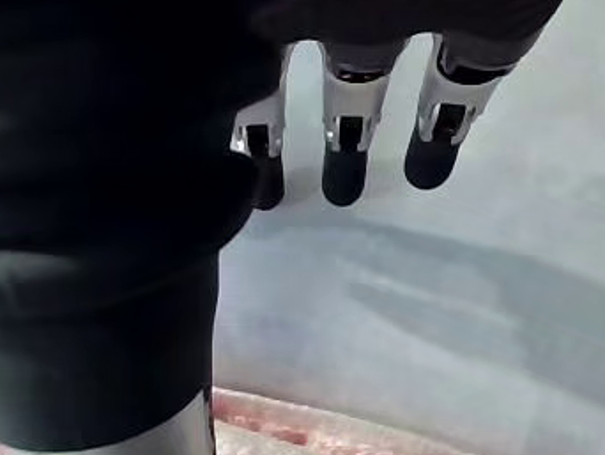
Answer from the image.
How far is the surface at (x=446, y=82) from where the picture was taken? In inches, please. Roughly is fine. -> approx. 5 inches
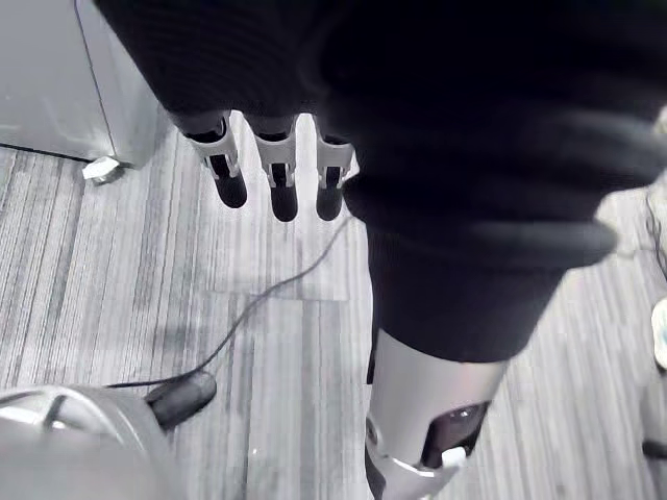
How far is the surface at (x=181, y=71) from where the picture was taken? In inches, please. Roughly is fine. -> approx. 3 inches
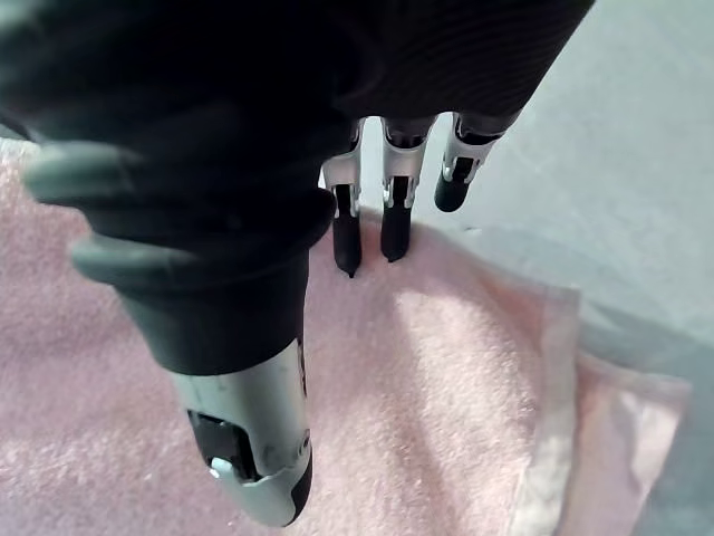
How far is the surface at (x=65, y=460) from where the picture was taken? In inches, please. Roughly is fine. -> approx. 5 inches
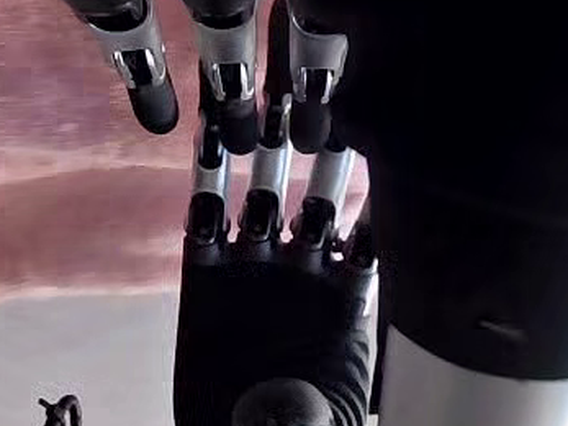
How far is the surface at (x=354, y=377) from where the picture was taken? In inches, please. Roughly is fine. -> approx. 6 inches
